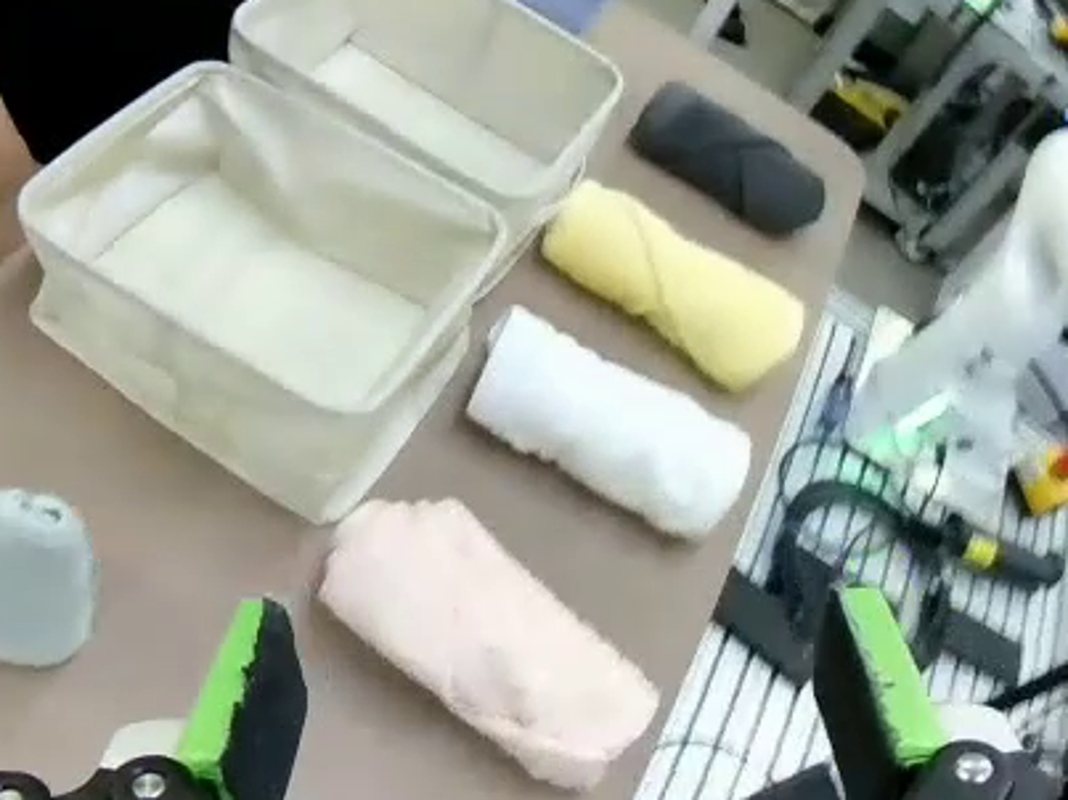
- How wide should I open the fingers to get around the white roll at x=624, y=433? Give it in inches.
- Roughly 3.5 inches
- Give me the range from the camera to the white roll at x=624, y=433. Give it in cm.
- Roughly 67.5 centimetres
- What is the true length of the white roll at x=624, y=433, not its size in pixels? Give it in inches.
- Roughly 8.0 inches
